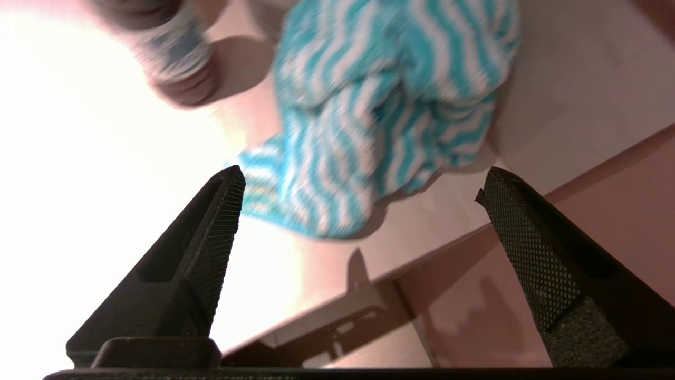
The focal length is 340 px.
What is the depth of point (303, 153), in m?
0.257
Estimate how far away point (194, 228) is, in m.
0.093
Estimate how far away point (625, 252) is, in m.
0.253
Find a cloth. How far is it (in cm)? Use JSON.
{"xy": [392, 66], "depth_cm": 19.4}
